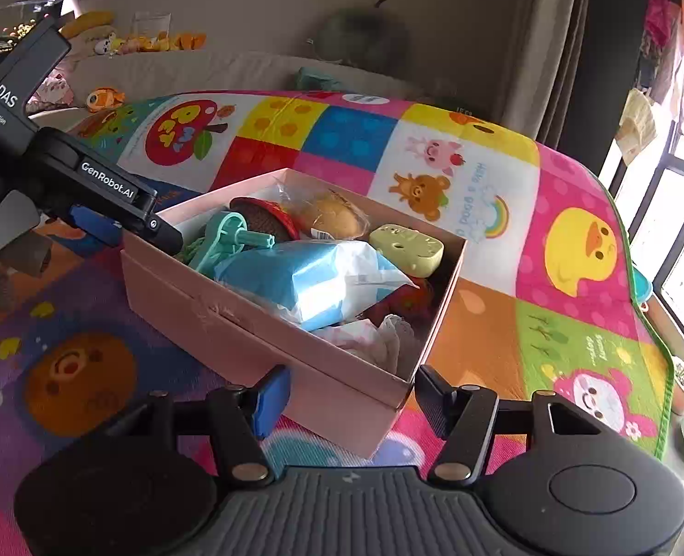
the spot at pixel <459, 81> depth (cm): 102.0
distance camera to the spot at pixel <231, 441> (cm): 6.6
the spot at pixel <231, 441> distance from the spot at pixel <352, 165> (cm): 38.0
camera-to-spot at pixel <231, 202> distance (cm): 28.0
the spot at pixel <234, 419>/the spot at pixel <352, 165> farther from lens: spot at pixel <352, 165>
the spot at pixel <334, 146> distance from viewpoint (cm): 40.9
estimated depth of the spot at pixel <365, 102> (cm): 45.4
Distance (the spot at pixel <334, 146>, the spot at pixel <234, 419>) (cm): 38.9
